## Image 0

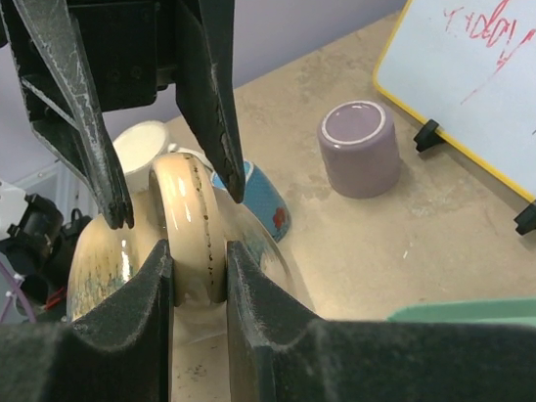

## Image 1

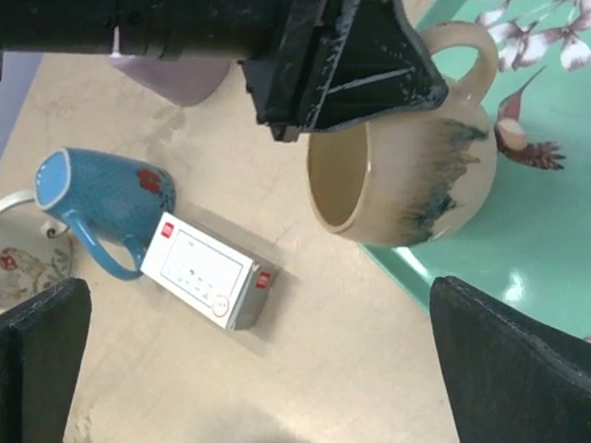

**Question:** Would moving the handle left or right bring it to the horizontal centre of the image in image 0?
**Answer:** right

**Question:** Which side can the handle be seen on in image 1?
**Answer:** right

